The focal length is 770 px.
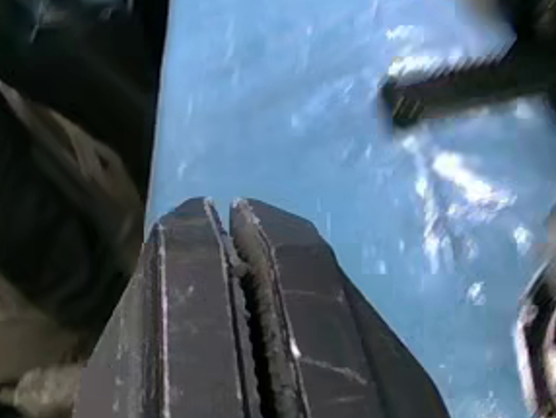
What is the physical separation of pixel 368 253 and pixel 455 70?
0.129 meters

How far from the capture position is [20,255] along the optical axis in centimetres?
93.7

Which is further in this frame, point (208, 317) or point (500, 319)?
point (500, 319)

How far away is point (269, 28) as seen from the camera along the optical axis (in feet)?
1.403

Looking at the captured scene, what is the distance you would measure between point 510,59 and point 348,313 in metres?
0.127

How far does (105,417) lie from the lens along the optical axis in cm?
6.6

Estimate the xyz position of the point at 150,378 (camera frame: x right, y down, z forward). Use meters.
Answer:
(-0.011, 0.015, 0.068)

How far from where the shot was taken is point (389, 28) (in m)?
0.384

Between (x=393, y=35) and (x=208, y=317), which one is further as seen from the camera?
(x=393, y=35)

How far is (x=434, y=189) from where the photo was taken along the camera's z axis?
0.312 meters

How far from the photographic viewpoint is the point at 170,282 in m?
0.076

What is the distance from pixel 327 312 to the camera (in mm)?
75

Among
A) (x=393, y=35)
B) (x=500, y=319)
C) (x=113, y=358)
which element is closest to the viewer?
(x=113, y=358)

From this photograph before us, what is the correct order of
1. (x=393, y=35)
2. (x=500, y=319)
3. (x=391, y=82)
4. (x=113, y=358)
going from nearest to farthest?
(x=113, y=358) → (x=391, y=82) → (x=500, y=319) → (x=393, y=35)

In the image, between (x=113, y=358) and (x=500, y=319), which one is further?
(x=500, y=319)

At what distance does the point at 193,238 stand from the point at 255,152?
0.287 metres

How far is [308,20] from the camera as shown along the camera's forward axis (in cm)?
41.6

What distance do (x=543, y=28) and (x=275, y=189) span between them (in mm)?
179

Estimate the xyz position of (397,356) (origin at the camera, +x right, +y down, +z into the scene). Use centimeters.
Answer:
(1.1, 1.3, 7.3)

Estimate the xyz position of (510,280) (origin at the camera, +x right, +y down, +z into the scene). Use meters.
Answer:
(0.076, 0.023, 0.275)

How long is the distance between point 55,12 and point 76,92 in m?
0.616

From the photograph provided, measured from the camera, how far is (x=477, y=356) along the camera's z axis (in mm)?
263
